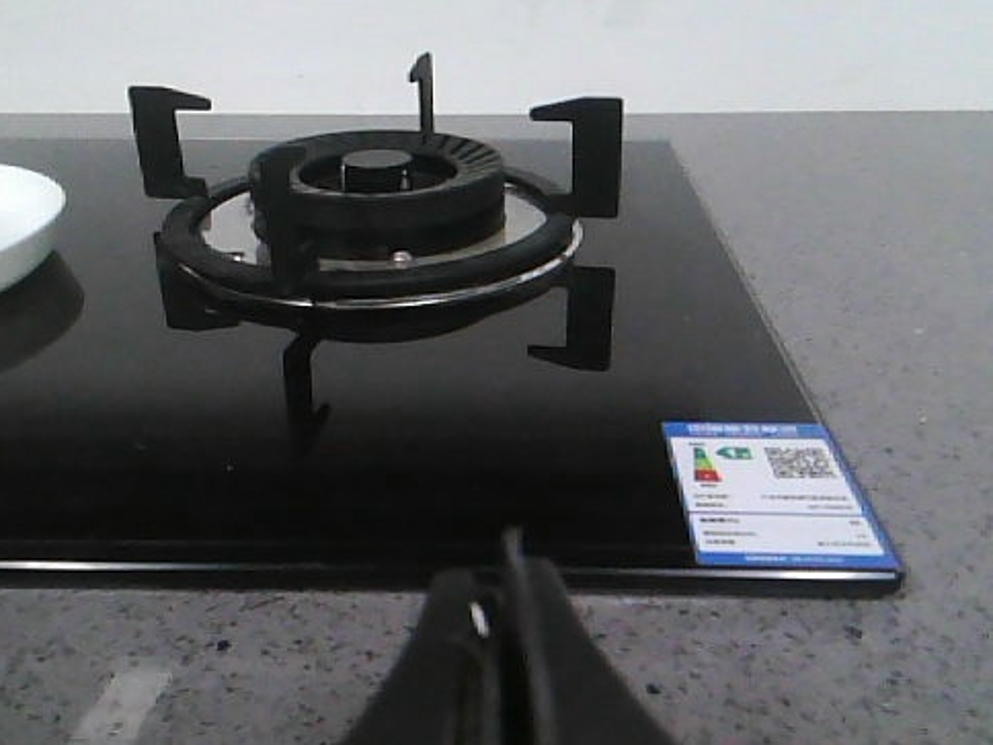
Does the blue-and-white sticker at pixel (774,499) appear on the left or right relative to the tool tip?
right
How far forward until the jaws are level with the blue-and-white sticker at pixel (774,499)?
approx. 133 millimeters
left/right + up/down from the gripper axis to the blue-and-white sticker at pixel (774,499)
right: 72 millimeters / down: 51 millimeters
